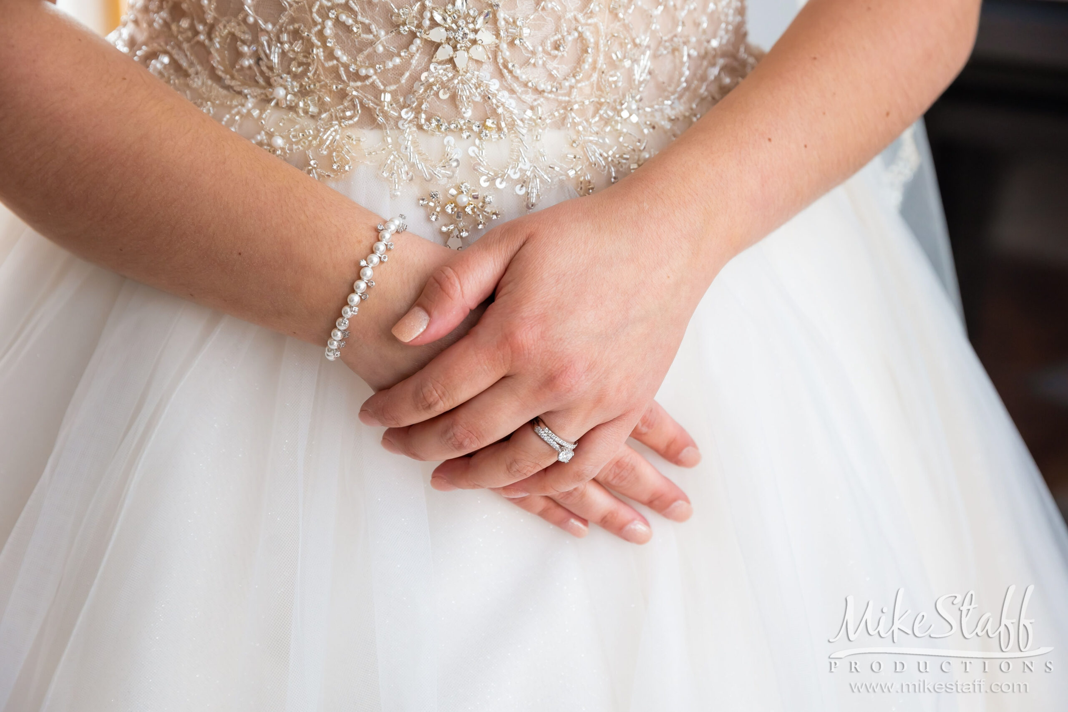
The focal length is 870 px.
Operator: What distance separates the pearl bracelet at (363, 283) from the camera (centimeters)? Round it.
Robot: approx. 31 cm
